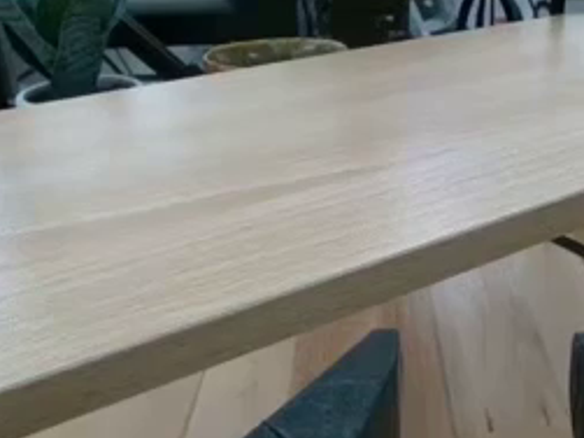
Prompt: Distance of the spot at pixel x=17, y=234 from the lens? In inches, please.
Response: roughly 8.8 inches

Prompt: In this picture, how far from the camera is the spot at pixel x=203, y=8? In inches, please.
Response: roughly 58.9 inches

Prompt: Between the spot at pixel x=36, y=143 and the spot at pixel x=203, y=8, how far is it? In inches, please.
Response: roughly 49.5 inches

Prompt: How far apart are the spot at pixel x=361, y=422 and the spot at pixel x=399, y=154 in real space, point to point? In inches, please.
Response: roughly 7.4 inches

